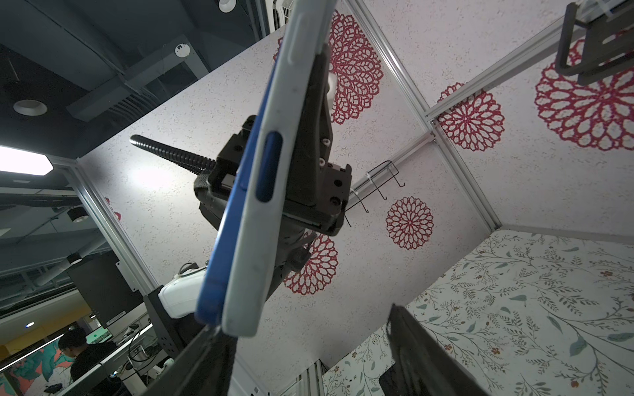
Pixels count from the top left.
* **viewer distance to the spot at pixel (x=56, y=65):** 71.5 in
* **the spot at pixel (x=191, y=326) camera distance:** 15.4 in
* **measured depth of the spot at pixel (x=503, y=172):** 25.6 in
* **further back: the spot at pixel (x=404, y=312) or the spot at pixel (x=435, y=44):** the spot at pixel (x=435, y=44)
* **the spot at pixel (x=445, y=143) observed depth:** 30.1 in
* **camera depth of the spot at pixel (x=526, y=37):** 17.3 in
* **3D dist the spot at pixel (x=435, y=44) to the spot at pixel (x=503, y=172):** 15.7 in
